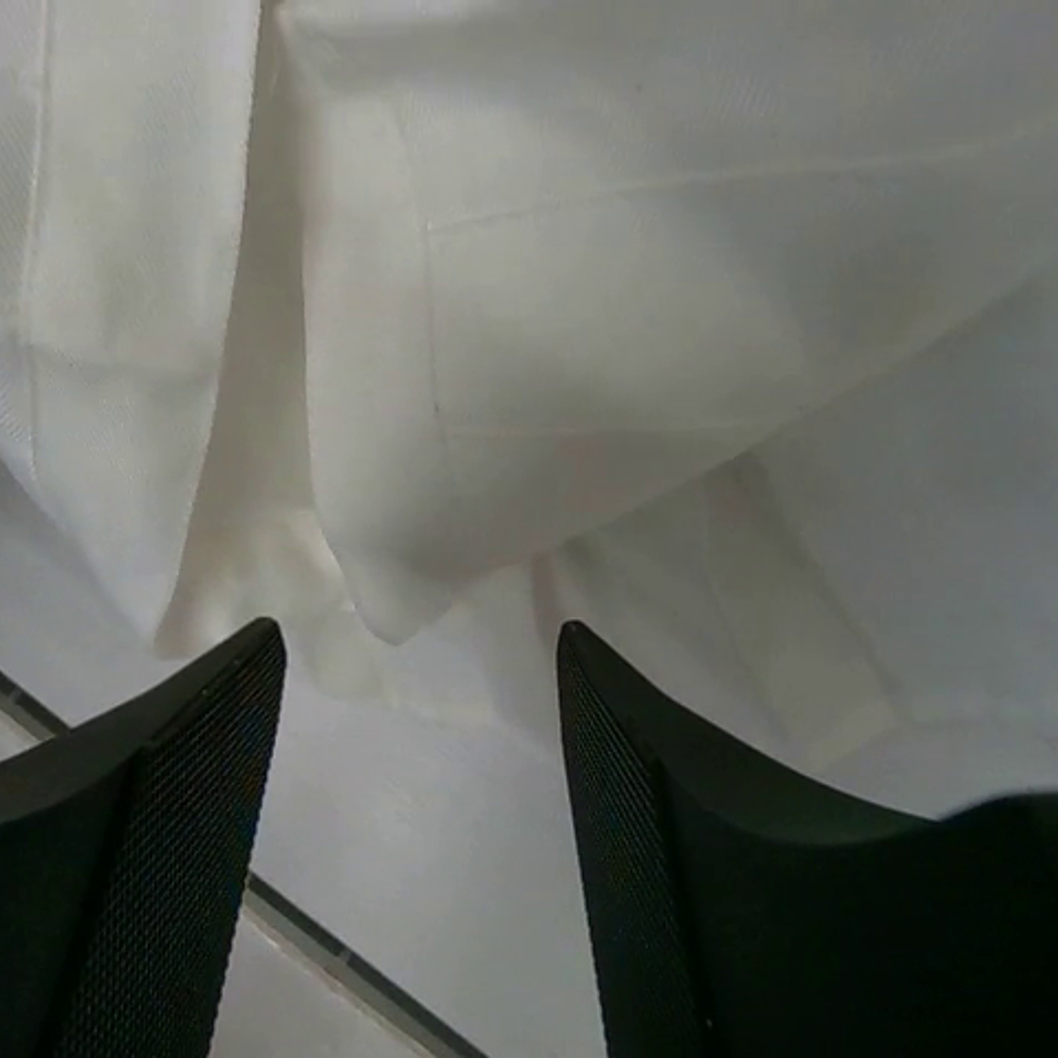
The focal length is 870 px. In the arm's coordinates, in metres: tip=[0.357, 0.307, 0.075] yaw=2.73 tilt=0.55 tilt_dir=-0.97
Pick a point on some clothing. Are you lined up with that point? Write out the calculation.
Clothing: pixel (629, 285)
Spot straight below the gripper: (510, 527)
Gap right in the picture ≈ 0.018 m
Gap up in the picture ≈ 0.054 m
Picture right, in the arm's axes = (cos(yaw), sin(yaw)) = (cos(2.73), sin(2.73)) = (-0.916, 0.400)
Picture up, in the arm's axes = (-sin(yaw), cos(yaw)) = (-0.400, -0.916)
Move = gap right · picture right + gap up · picture up = 0.018 · (-0.916, 0.400) + 0.054 · (-0.400, -0.916) = (-0.038, -0.042) m
New position = tip + move = (0.357, 0.307) + (-0.038, -0.042) = (0.319, 0.265) m
Length of the move = √((-0.038)² + (-0.042)²) = 0.057 m
Lined up (within 0.02 m)? 0.057 ≥ 0.02, so no
